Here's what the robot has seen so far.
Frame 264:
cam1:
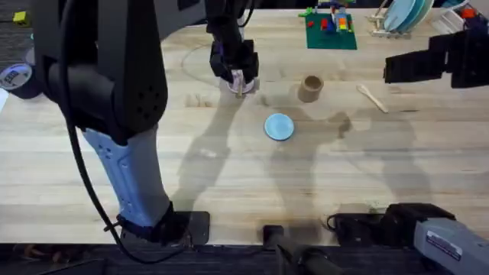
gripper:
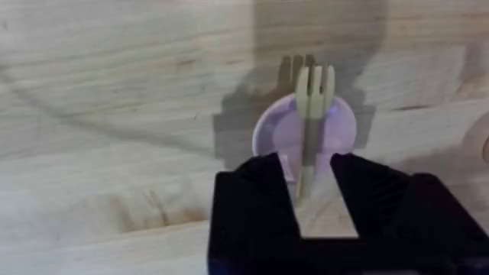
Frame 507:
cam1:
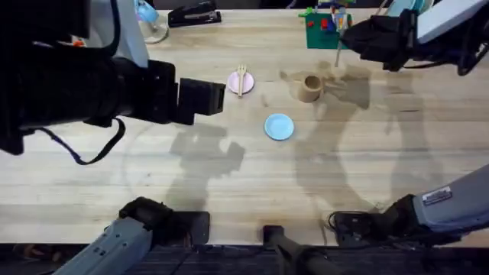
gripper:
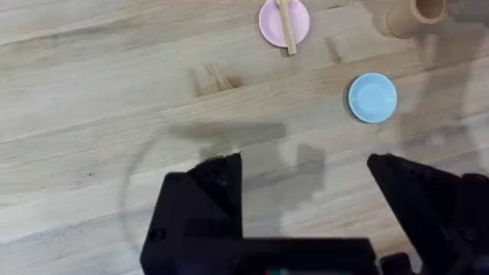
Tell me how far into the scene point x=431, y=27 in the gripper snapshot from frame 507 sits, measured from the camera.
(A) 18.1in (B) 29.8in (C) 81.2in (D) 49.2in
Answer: (A) 18.1in
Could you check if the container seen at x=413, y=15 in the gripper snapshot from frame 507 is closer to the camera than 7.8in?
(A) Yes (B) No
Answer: (B) No
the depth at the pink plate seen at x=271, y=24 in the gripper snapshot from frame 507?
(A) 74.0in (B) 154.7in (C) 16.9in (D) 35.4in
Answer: (C) 16.9in
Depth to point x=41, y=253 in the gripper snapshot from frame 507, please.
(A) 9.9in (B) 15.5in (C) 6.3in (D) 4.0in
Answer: (B) 15.5in
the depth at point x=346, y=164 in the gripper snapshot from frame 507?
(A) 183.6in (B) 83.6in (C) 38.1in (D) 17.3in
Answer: (D) 17.3in
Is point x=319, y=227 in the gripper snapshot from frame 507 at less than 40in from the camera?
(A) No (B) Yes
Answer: (B) Yes
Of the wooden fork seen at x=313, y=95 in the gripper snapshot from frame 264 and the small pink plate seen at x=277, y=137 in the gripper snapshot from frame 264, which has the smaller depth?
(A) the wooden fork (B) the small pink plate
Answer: (A) the wooden fork
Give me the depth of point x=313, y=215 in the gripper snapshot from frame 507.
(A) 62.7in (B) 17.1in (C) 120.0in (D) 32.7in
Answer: (B) 17.1in
